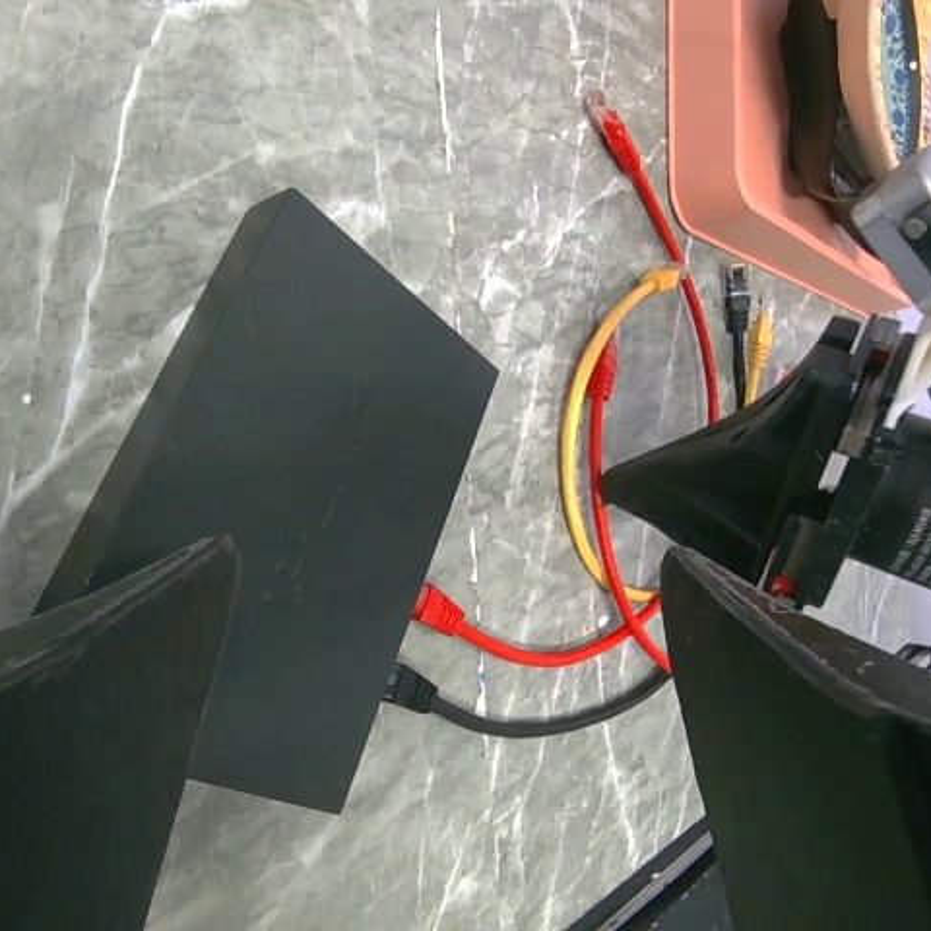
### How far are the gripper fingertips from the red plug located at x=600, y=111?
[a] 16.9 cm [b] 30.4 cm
b

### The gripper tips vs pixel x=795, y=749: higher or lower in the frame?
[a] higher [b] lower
a

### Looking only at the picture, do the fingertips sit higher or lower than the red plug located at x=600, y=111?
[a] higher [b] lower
b

